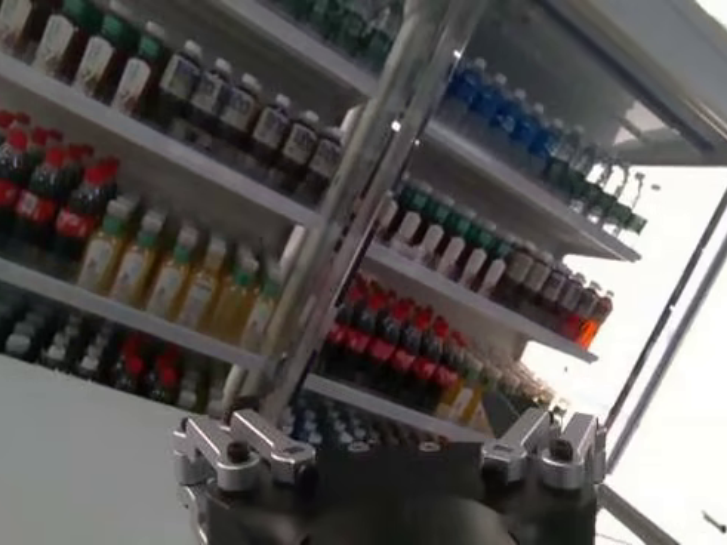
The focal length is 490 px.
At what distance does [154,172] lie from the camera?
129.0cm

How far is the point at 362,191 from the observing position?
41.11 inches

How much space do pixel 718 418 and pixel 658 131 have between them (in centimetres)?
191.6

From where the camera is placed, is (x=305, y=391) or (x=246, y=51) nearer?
(x=246, y=51)

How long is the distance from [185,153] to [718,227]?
4.738 feet

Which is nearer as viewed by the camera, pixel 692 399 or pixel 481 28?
pixel 481 28

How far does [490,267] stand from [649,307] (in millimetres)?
1316

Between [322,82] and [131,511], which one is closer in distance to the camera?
[131,511]

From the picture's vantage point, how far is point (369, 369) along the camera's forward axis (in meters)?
1.26

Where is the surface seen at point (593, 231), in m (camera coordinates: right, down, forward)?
(0.682, -0.120, 1.463)

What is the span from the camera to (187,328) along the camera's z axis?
1072mm

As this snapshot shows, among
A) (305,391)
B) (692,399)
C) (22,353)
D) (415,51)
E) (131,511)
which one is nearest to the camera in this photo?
(131,511)

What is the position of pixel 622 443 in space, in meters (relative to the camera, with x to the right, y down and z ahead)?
(1.367, 0.902, 2.573)

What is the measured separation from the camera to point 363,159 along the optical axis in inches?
44.47

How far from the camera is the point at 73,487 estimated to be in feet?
1.24

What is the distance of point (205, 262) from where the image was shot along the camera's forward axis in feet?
3.53

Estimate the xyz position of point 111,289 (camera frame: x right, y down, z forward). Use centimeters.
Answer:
(-52.9, 3.6, 101.1)

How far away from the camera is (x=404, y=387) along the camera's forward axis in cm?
130.9

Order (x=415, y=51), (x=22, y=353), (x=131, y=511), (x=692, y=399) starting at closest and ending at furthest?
(x=131, y=511) → (x=22, y=353) → (x=415, y=51) → (x=692, y=399)

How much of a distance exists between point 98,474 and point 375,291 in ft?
3.49

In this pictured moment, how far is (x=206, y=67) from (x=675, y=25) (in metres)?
1.15

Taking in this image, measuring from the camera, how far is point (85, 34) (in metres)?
0.95

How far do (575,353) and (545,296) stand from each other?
0.732 ft
